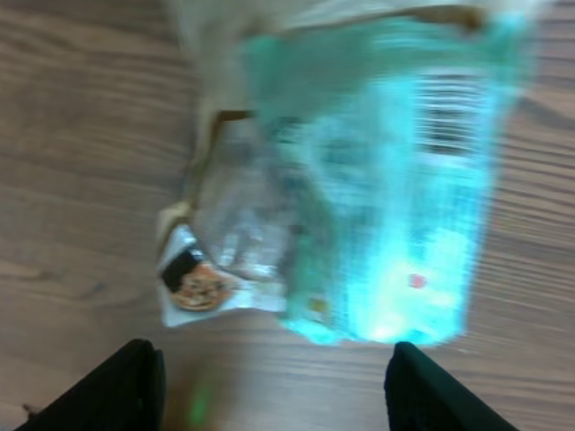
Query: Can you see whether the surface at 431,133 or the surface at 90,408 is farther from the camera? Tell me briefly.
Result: The surface at 431,133 is further.
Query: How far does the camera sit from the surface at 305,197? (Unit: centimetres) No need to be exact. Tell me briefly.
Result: 14 centimetres or so.
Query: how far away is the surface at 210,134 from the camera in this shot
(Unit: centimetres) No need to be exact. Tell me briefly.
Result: Its depth is about 17 centimetres.
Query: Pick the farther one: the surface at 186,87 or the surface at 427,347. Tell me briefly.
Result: The surface at 427,347, it's more distant.
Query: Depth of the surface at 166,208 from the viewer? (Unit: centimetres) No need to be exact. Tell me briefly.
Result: Looks like 23 centimetres.
